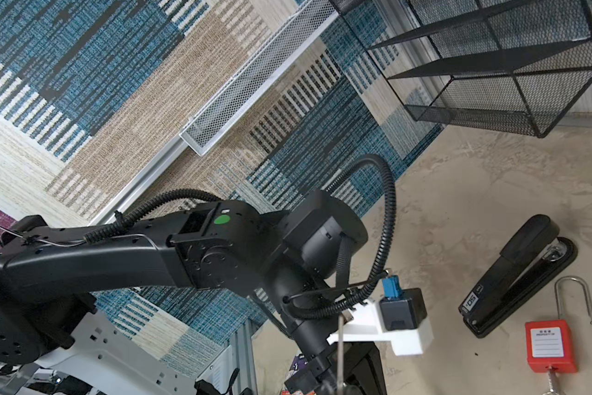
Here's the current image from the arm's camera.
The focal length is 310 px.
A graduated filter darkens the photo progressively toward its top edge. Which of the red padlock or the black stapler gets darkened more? the black stapler
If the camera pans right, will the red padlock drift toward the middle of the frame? yes
